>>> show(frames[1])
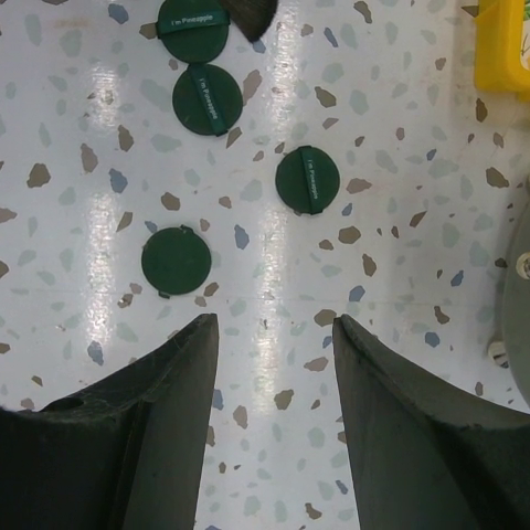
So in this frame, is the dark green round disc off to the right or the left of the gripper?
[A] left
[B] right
A
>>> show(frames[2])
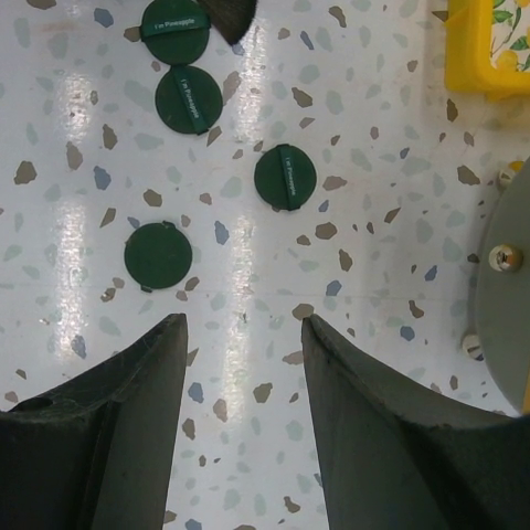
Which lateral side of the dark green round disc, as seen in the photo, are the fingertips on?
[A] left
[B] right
B
